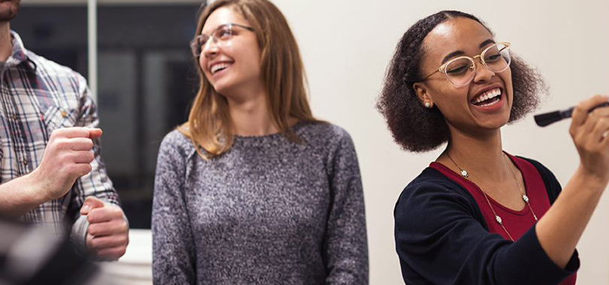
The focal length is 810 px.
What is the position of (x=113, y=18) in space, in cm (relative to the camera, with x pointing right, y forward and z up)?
(-73, 311, 47)

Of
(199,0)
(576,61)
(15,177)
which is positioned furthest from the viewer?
(199,0)

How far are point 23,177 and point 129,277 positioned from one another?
124cm

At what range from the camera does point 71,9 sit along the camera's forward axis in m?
3.11

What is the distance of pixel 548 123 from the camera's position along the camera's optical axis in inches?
44.7

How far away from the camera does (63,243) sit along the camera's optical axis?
539 mm

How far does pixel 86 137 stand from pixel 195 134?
42 cm

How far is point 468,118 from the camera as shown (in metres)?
1.43

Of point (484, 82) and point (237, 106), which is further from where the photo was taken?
point (237, 106)

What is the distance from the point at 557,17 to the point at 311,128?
86 centimetres

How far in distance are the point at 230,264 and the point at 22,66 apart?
70 centimetres

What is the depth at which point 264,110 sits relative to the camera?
2.05m

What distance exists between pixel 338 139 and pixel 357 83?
56 centimetres

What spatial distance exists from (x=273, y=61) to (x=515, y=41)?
780mm

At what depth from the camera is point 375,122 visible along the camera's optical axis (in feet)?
8.28

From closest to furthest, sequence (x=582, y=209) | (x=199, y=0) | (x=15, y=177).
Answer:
(x=582, y=209), (x=15, y=177), (x=199, y=0)

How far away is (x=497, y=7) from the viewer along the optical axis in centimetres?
237

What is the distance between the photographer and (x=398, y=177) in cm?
249

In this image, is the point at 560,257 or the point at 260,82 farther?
the point at 260,82

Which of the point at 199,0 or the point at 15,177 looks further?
the point at 199,0

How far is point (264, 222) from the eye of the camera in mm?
1891

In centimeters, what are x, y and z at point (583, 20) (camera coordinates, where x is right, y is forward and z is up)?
(82, 234, 36)

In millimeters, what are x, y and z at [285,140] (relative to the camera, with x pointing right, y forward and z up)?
(-46, 2005, 4)
